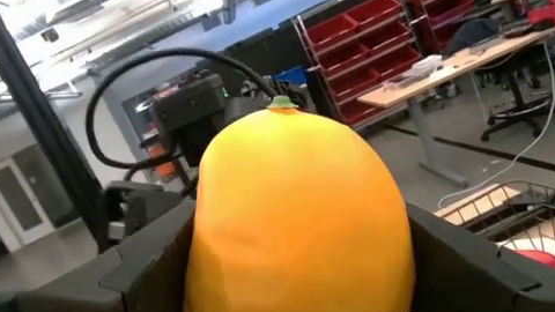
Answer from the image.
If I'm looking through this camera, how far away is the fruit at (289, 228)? 7.8 cm
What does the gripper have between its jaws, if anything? It has a rounded yellow-orange object that looks like a fruit, with a green stem on top.
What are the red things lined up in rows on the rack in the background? They are red storage bins.
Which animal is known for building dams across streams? The beaver
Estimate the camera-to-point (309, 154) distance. 8.5 cm
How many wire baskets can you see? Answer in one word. One
